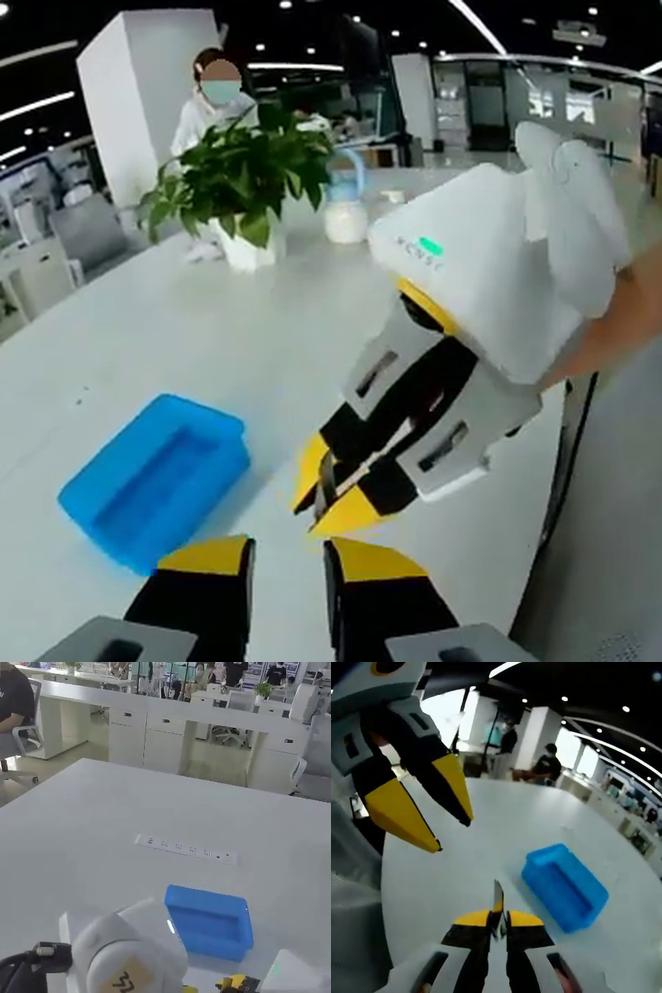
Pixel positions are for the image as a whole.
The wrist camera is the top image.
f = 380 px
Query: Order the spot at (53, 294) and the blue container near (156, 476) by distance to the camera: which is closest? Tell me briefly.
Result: That's the blue container near (156, 476).
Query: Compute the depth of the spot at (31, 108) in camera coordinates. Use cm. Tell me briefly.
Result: 279.7 cm or so.
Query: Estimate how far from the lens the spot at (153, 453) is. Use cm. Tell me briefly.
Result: Roughly 36.1 cm from the viewpoint.
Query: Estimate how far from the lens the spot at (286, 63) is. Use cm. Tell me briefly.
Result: The spot at (286, 63) sits about 445.5 cm away.
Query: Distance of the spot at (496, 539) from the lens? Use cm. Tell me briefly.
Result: That's 24.6 cm.
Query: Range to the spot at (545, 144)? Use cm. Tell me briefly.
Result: It's 8.2 cm away.
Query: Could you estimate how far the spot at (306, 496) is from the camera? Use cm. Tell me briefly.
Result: The camera is 18.7 cm from the spot at (306, 496).
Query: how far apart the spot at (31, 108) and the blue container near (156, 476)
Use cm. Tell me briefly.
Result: Close to 497.8 cm.
